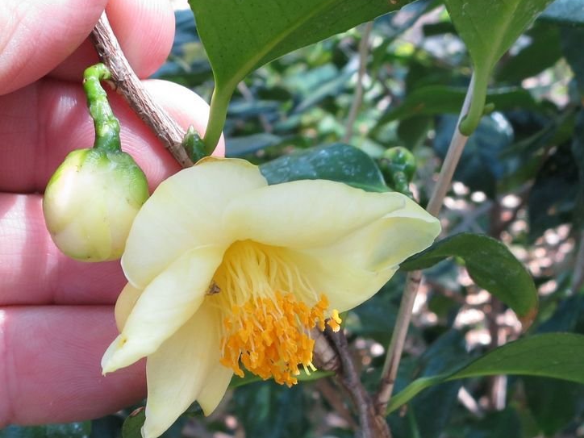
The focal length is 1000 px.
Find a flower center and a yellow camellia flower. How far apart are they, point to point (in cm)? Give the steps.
Flower center: at (266, 313), depth ~ 16.1 cm
Yellow camellia flower: at (247, 277), depth ~ 16.5 cm
Offset across the image ~ 0.6 cm
Depth offset = 16.5 - 16.1 = 0.4 cm
Distance = sqrt(offset across the image**2 + depth offset**2) = sqrt(0.6**2 + 0.4**2) = 0.7 cm
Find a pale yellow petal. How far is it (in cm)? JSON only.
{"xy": [306, 212], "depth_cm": 14.6}
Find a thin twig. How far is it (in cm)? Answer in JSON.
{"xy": [416, 274], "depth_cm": 17.9}
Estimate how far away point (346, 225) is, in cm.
14.8
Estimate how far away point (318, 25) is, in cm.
15.2
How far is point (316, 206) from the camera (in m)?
0.146
